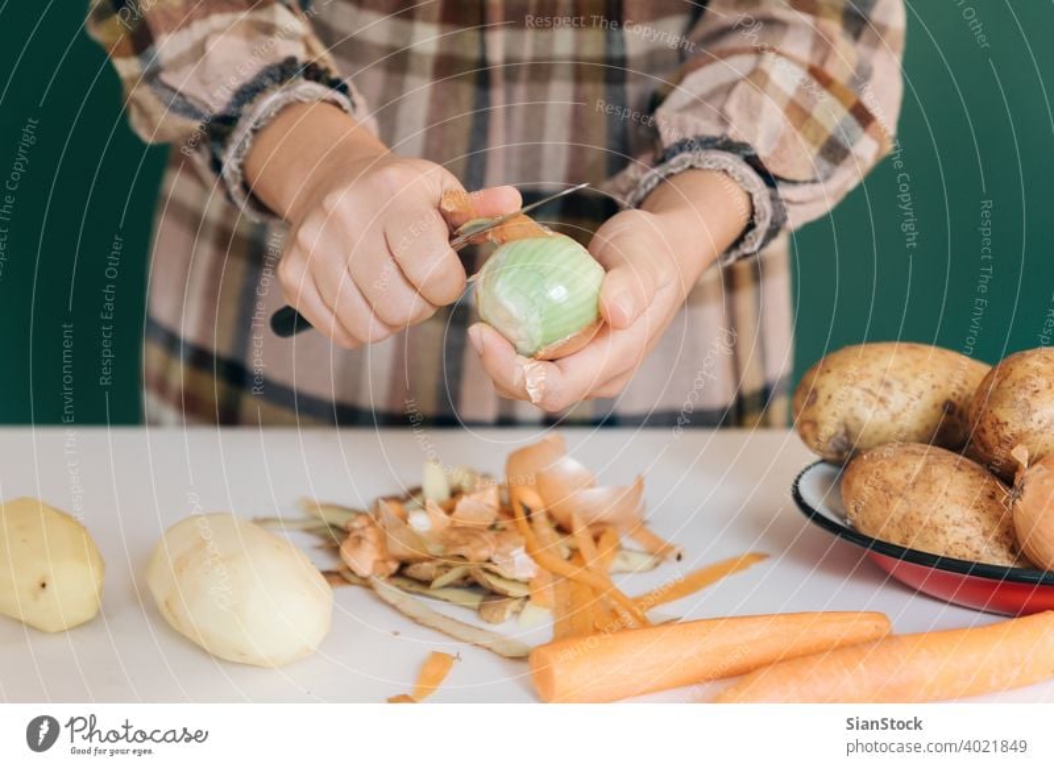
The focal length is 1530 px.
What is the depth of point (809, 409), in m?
0.856
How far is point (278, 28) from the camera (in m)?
0.910
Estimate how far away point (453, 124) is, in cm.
110.8
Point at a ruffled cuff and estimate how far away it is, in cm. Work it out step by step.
Position in the image: (723, 164)
Edges: (630, 167), (785, 214)
Apparent size = √((785 - 630)² + (214 - 167)²) = 162 px
True size ≈ 10.6 cm
Distance = focal length · true size / apparent size = 1530 · 10.6 / 162 = 100.1 cm
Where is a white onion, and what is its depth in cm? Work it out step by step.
Position in the image: (542, 295)
Edges: (485, 264), (598, 327)
Apparent size = √((598 - 485)² + (327 - 264)²) = 129 px
True size ≈ 6.3 cm
Distance = focal length · true size / apparent size = 1530 · 6.3 / 129 = 74.7 cm
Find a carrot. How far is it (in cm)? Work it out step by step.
Position in the image: (688, 652)
Edges: (532, 676), (888, 621)
Apparent size = √((888 - 532)² + (676 - 621)²) = 360 px
True size ≈ 16.9 cm
Distance = focal length · true size / apparent size = 1530 · 16.9 / 360 = 71.8 cm
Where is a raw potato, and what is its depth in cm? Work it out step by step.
Position in the image: (886, 398)
Edges: (795, 411), (987, 372)
Apparent size = √((987 - 795)² + (411 - 372)²) = 196 px
True size ≈ 10.8 cm
Distance = focal length · true size / apparent size = 1530 · 10.8 / 196 = 84.3 cm
